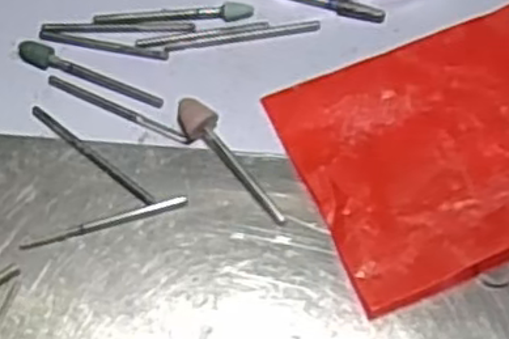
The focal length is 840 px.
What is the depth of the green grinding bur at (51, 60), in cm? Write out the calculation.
Edge pixels: (18, 46), (161, 107)
Physical size ≈ 4.3 cm
Size in pixels = √((161 - 18)² + (107 - 46)²) = 155 px
Distance = focal length × physical size / size in pixels = 840 × 4.3 / 155 = 23.3 cm
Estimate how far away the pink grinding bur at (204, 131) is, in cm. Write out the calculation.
Edge pixels: (176, 109), (285, 217)
Physical size ≈ 4.0 cm
Size in pixels = √((285 - 176)² + (217 - 109)²) = 153 px
Distance = focal length × physical size / size in pixels = 840 × 4.0 / 153 = 22.0 cm
